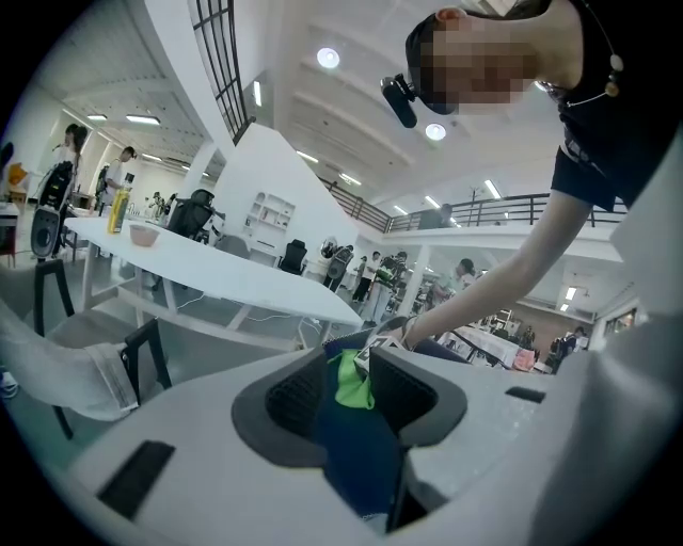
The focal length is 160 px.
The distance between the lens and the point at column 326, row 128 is 4.28 metres.
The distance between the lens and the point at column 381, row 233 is 5.83 metres.
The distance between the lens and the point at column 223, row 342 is 1.01 metres.
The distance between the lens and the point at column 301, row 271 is 3.48 metres.
